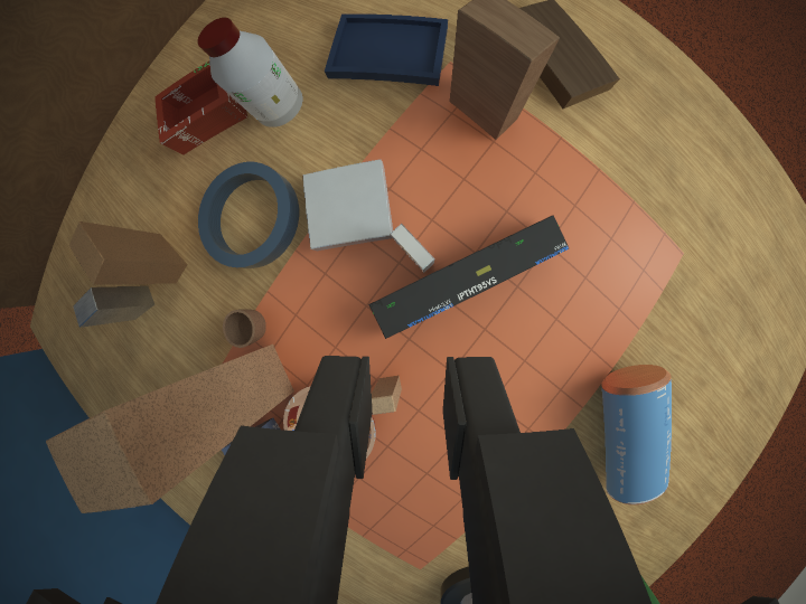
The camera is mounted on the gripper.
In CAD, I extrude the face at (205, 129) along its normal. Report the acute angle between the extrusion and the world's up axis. 90 degrees
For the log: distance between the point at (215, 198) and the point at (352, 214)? 140 millimetres
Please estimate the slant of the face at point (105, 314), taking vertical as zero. 0 degrees
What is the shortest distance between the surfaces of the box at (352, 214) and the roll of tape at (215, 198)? 14 millimetres
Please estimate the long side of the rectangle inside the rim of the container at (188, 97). 69 millimetres
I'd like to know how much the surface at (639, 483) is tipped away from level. 26 degrees
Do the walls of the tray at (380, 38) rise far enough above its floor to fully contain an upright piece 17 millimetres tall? no
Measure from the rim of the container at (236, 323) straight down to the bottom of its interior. 23 millimetres
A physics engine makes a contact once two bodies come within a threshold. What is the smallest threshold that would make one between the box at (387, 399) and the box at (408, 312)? 39 millimetres
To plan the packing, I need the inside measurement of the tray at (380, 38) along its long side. 98 millimetres
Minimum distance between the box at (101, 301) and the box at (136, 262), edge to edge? 30 millimetres
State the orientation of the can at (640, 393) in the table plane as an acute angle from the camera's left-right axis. 77 degrees
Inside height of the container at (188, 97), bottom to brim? 34 millimetres
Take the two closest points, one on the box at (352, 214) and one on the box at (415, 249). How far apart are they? 5 millimetres
